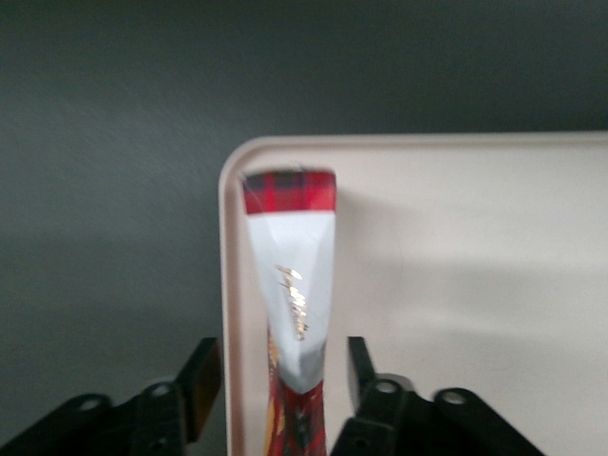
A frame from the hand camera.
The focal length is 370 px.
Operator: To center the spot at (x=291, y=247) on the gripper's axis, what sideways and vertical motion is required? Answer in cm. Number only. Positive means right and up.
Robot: [0.6, 4.8]
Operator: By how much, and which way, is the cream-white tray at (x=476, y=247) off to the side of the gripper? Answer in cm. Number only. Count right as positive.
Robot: 13.0
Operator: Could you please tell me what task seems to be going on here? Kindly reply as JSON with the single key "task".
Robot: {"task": "picking up or placing a red and white package at a tray"}
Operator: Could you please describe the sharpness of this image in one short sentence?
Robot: The image is somewhat blurry, with soft details.
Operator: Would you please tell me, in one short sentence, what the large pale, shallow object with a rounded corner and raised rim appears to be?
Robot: It appears to be a tray.
